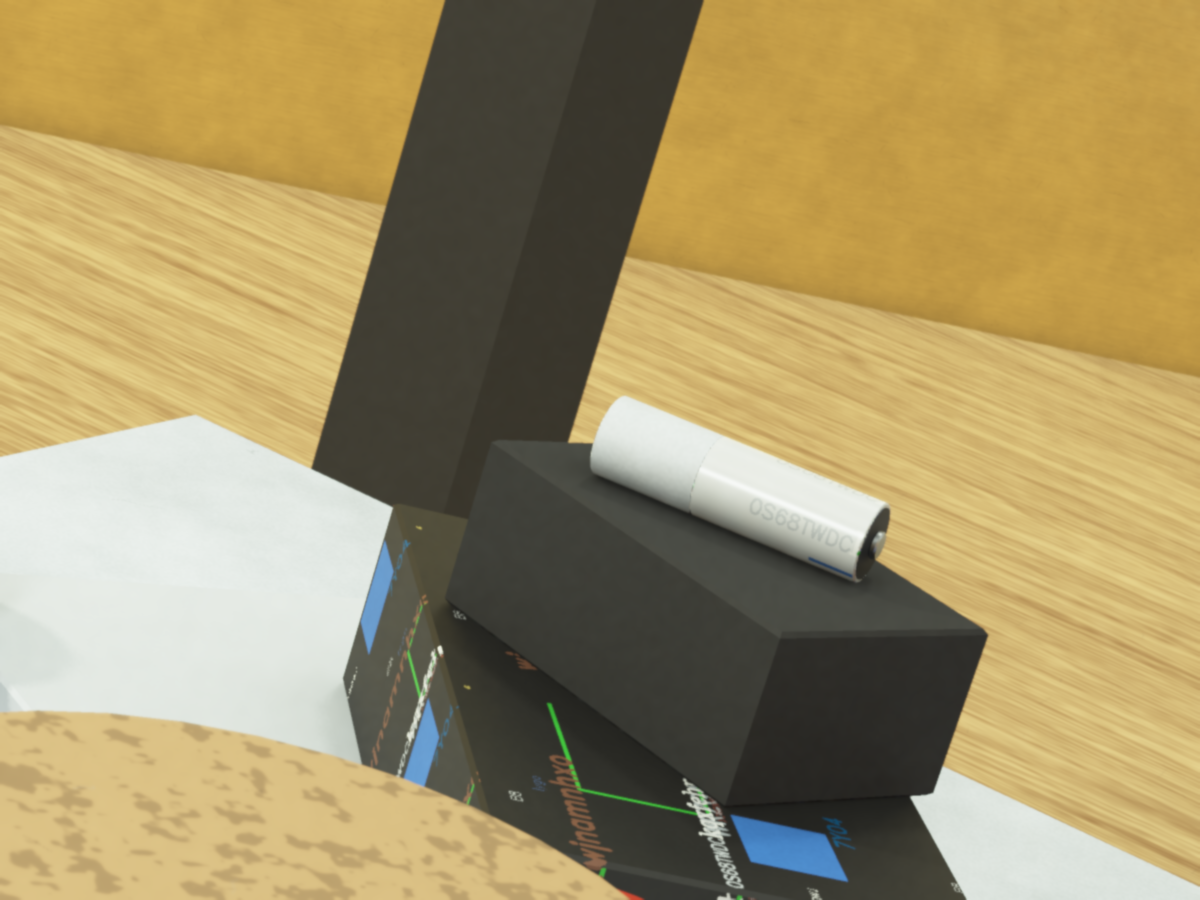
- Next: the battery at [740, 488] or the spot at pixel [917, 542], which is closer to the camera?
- the battery at [740, 488]
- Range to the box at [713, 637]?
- about 22.6 in
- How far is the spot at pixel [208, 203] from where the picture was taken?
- about 141.0 in
